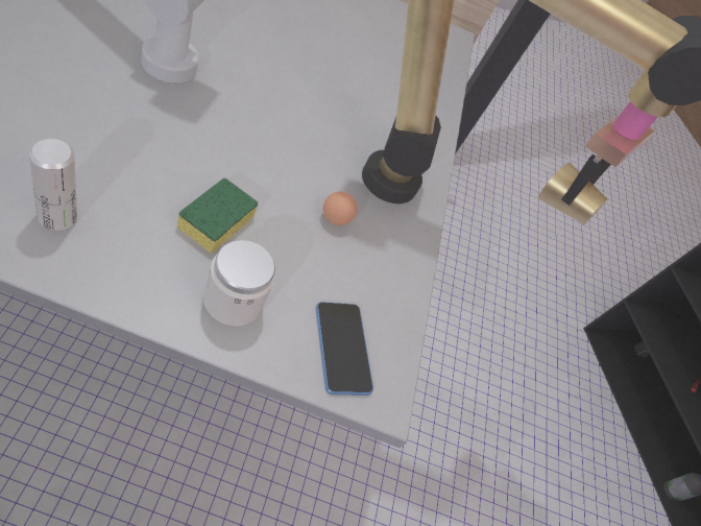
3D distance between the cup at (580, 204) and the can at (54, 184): 80.1 cm
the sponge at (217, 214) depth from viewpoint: 85.9 cm
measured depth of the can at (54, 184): 71.0 cm
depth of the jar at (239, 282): 72.9 cm
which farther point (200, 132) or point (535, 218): point (535, 218)
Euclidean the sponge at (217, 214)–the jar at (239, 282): 17.3 cm
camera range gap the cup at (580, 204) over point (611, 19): 20.9 cm
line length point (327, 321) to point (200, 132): 41.8 cm
